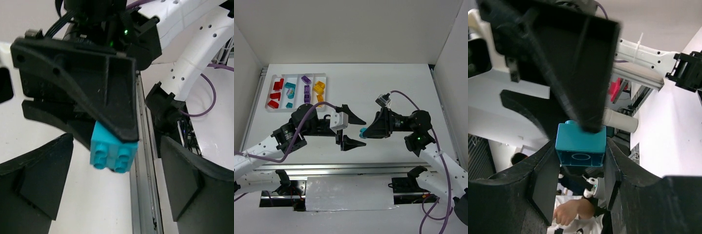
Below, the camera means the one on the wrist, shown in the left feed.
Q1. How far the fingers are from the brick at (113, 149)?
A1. approx. 2.0 cm

